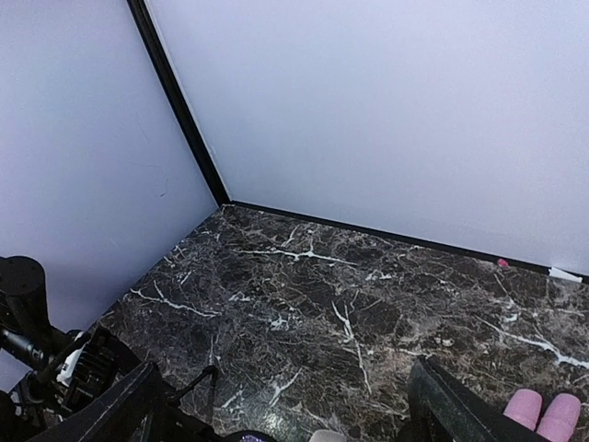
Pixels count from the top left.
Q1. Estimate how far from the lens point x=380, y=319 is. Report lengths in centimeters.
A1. 44.1 centimetres

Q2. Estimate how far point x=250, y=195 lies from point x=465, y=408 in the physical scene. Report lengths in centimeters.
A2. 79.2 centimetres

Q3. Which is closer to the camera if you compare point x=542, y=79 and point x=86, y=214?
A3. point x=542, y=79

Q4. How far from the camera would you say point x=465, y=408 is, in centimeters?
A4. 6.2 centimetres

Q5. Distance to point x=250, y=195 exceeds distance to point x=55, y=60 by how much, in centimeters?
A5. 33.9 centimetres

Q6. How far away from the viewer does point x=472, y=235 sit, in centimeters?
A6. 48.2 centimetres

